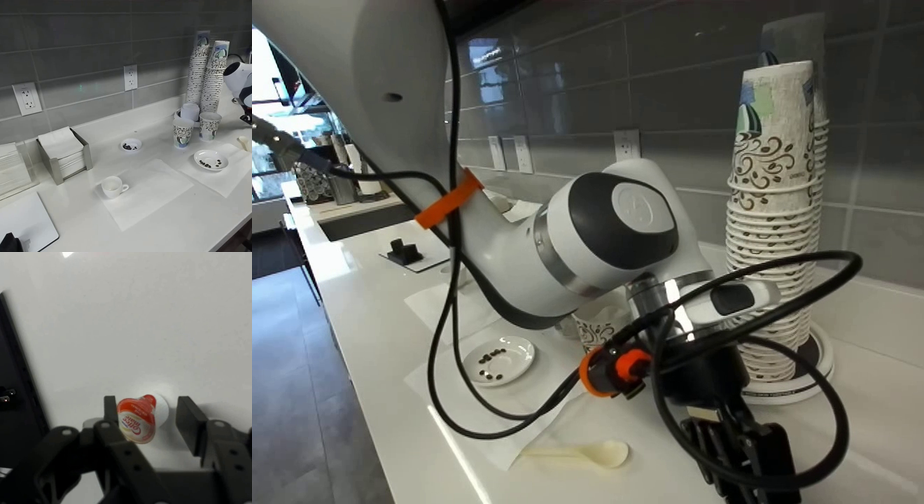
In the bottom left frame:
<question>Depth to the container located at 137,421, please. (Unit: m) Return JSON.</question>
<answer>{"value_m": 0.185}</answer>
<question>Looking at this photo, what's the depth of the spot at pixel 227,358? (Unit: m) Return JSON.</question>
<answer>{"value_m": 0.167}</answer>
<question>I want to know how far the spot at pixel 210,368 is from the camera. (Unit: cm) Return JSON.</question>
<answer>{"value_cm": 17.5}</answer>
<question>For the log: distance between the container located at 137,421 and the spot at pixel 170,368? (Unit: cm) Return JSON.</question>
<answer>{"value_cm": 4.6}</answer>
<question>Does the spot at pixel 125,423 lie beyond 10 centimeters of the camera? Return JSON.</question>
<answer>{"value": true}</answer>
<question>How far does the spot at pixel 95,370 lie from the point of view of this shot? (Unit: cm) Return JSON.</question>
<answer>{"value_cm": 23.8}</answer>
